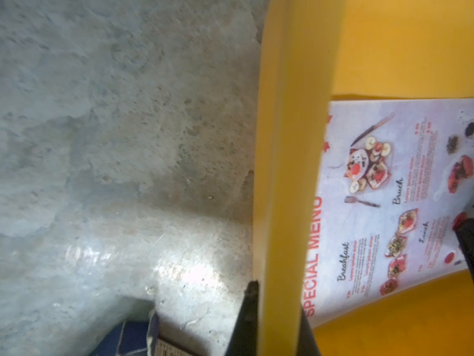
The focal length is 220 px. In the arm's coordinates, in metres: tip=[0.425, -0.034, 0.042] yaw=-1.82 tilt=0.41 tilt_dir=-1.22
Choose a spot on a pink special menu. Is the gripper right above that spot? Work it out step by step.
Pink special menu: at (418, 161)
Going straight down, the gripper lands at: (249, 245)
Error right in the picture ~ 0.117 m
Error up in the picture ~ 0.037 m
Picture right, in the arm's axes = (cos(yaw), sin(yaw)) = (cos(-1.82), sin(-1.82)) = (-0.247, -0.969)
Picture up, in the arm's axes = (-sin(yaw), cos(yaw)) = (0.969, -0.247)
Move = error right * picture right + error up * picture up = 0.117 * (-0.247, -0.969) + 0.037 * (0.969, -0.247) = (0.007, -0.123) m
Goal = tip + move = (0.425, -0.034) + (0.007, -0.123) = (0.432, -0.157) m
Length of the move = sqrt(0.007**2 + (-0.123)**2) = 0.123 m
Lined up (within 0.02 m)? 0.123 >= 0.02, so no
